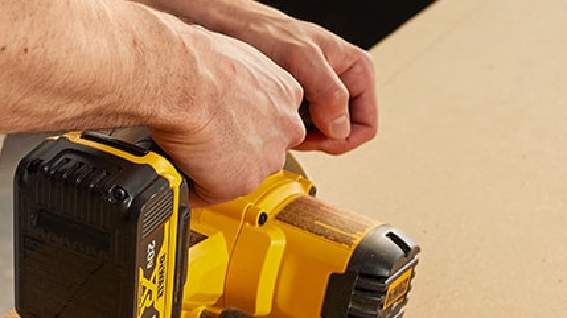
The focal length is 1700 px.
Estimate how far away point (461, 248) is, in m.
1.091
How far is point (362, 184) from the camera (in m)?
1.166
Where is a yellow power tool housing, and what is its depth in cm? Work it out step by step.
Position in the image: (193, 259)
Edges: (15, 227), (407, 283)
Size in the image = √((407 − 15)² + (283 − 227)²) = 396 px
Actual size ≈ 20.9 cm
Depth = focal length × actual size / size in the image = 1700 × 20.9 / 396 = 89.7 cm
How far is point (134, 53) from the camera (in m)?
0.851
